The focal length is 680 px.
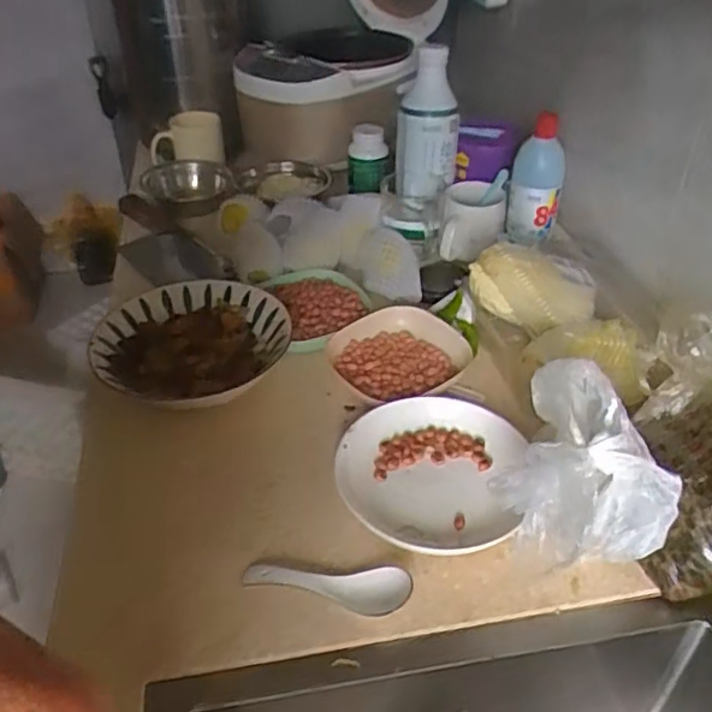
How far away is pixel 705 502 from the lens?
0.503 metres

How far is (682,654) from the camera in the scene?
0.537 metres

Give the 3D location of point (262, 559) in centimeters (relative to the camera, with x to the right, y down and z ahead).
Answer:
(-7.7, 16.9, 56.5)

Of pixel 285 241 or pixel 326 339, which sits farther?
pixel 285 241

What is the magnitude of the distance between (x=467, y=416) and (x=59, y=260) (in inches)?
89.18

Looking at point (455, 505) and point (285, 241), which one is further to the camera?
point (285, 241)

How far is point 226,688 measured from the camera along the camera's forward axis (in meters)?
0.487

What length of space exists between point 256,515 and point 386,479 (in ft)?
0.396

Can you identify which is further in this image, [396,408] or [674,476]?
[396,408]

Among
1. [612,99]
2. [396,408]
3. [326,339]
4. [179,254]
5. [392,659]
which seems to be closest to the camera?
[392,659]

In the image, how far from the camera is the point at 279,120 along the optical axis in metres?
1.116

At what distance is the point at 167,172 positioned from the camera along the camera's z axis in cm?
110.4

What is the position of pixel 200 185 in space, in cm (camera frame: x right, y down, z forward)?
(-25.8, -28.2, 112.7)

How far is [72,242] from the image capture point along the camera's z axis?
247.8 cm

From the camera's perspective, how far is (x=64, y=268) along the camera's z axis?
8.396 feet

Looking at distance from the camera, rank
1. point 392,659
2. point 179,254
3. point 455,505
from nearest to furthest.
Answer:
1. point 392,659
2. point 455,505
3. point 179,254

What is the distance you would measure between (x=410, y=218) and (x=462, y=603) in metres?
0.513

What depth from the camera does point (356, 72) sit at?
39.51 inches

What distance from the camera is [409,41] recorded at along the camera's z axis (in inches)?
44.15

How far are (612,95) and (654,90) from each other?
5.0 cm

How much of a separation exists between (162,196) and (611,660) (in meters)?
0.890

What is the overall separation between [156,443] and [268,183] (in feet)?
1.705

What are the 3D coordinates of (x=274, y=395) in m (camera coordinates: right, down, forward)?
(-0.086, 0.041, 0.721)
